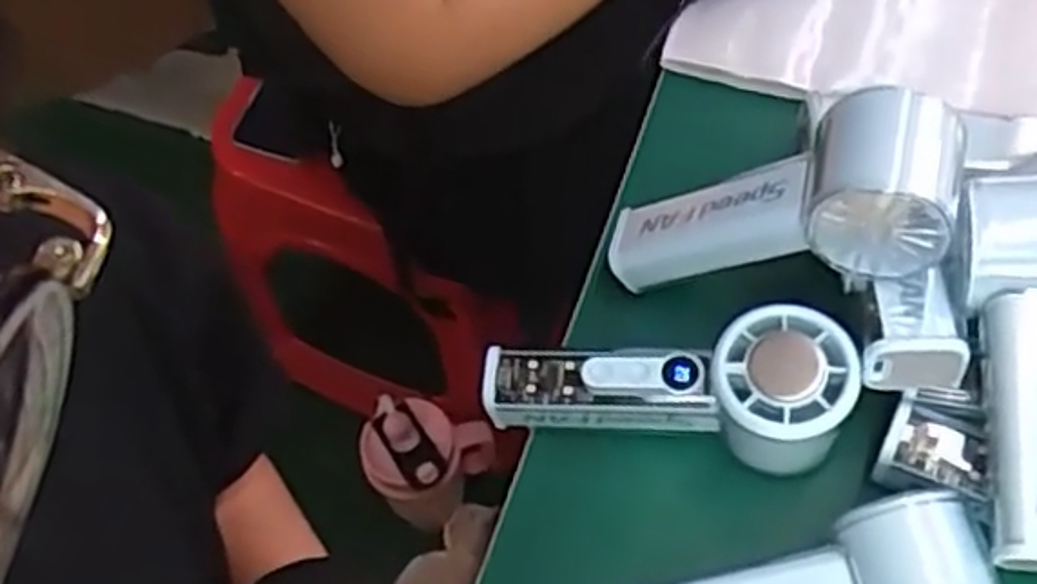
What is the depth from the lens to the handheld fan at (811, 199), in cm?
45.0
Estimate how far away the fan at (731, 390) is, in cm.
45.6
